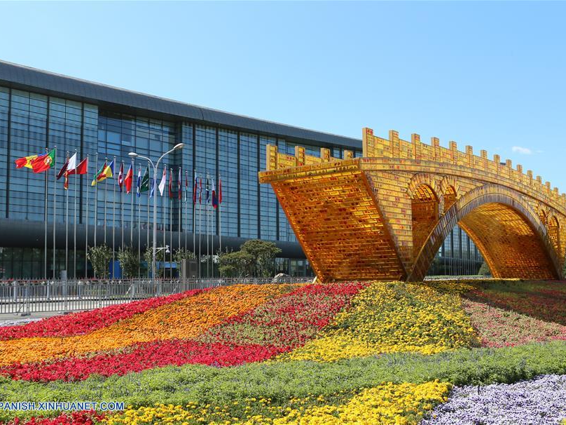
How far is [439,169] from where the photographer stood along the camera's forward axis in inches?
826

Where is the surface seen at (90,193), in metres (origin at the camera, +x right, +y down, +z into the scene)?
(-19.64, -1.97, 56.50)

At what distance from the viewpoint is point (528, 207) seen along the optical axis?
28.3 metres

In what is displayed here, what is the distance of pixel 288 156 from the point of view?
21.1 metres

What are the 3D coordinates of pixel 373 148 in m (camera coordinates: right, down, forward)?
(3.04, -2.16, 18.47)

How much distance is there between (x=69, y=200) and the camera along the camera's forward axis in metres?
55.1

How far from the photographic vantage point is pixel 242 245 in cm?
5883

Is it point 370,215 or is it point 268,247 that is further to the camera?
point 268,247

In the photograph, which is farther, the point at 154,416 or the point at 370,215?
the point at 370,215

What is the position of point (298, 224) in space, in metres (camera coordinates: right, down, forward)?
(0.60, 0.44, 20.88)

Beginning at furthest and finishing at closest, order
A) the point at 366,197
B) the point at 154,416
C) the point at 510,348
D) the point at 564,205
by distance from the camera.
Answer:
1. the point at 564,205
2. the point at 366,197
3. the point at 510,348
4. the point at 154,416

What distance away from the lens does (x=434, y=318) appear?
44.2ft

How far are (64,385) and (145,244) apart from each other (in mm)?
48242

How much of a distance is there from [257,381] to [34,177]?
50803 mm

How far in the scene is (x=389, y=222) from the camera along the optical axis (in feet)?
61.2

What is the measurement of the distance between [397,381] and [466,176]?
16.1m

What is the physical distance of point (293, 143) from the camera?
250ft

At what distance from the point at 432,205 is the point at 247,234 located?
1962 inches

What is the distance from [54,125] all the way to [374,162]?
4528cm

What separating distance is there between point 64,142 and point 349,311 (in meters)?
48.2

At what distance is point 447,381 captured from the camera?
7790mm

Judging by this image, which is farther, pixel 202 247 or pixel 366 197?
pixel 202 247

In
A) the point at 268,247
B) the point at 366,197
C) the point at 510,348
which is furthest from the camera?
the point at 268,247
